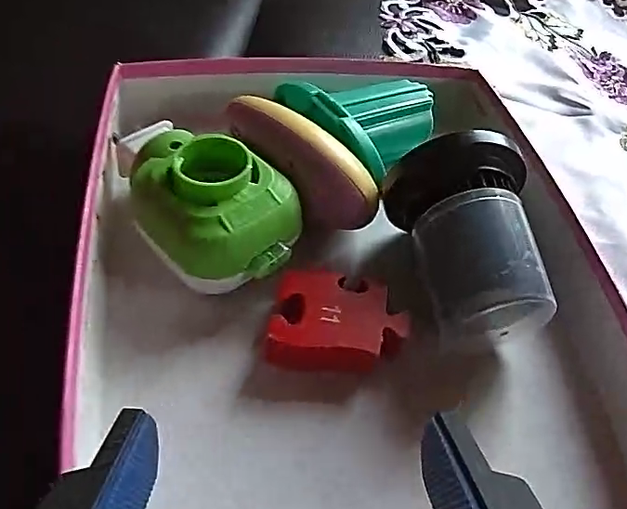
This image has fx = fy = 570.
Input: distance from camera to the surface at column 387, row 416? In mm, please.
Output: about 182 millimeters
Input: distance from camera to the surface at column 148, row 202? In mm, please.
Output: about 192 millimeters
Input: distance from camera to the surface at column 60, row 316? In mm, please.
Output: about 198 millimeters
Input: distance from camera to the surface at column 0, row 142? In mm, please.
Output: about 256 millimeters
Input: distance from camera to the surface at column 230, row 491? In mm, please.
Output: about 159 millimeters
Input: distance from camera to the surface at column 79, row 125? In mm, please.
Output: about 270 millimeters
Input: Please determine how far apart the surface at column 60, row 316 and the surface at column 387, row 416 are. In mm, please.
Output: about 124 millimeters
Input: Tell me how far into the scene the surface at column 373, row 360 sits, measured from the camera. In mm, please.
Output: about 186 millimeters
